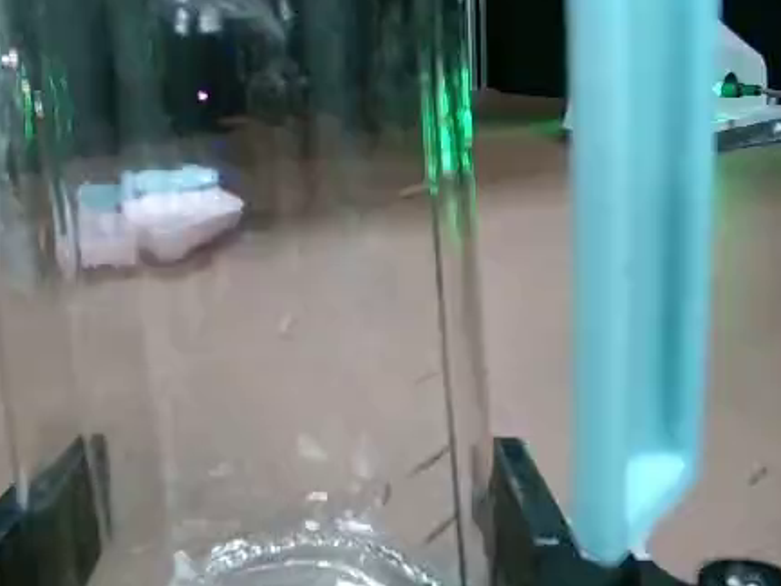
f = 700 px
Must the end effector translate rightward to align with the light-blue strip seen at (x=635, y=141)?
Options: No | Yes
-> Yes
